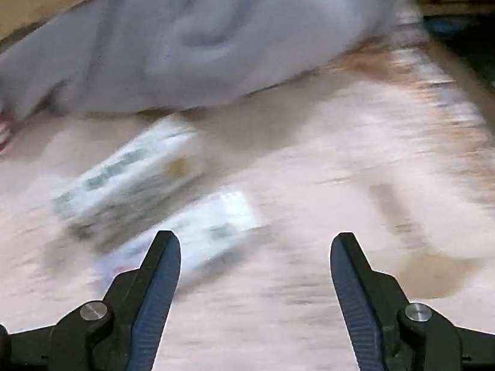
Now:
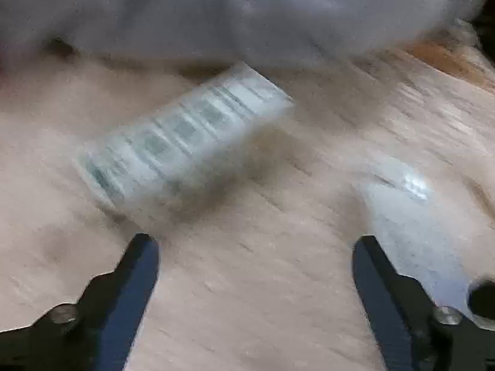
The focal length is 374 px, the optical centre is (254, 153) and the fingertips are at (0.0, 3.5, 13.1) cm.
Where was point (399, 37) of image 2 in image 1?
[304, 61]
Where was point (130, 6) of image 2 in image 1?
[89, 72]
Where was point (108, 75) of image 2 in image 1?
[87, 125]
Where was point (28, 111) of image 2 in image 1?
[34, 158]
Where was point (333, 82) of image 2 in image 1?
[261, 108]
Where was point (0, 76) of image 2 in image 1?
[11, 133]
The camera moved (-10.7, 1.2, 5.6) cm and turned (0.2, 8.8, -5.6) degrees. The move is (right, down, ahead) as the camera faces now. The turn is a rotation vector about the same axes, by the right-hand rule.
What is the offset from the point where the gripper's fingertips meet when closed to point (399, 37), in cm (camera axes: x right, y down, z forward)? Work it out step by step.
Same point in image 1: (304, 61)
Lens distortion: too large to triangulate
Depth ≈ 27.2 cm
Right of the camera ≈ 11.6 cm
Down from the camera ≈ -9.3 cm
From the fingertips = (right, down, depth) - fingertips = (11.6, -9.3, 27.2) - (0.0, 3.5, 13.1) = (11.6, -12.8, 14.1) cm
Between the fingers? no
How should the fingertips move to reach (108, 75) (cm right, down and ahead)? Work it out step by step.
Same point in image 1: (87, 125)
Lens distortion: too large to triangulate
Depth ≈ 26.1 cm
Right of the camera ≈ -10.9 cm
Down from the camera ≈ -5.8 cm
From the fingertips = (right, down, depth) - fingertips = (-10.9, -5.8, 26.1) - (0.0, 3.5, 13.1) = (-10.9, -9.3, 13.0) cm
Between the fingers? no
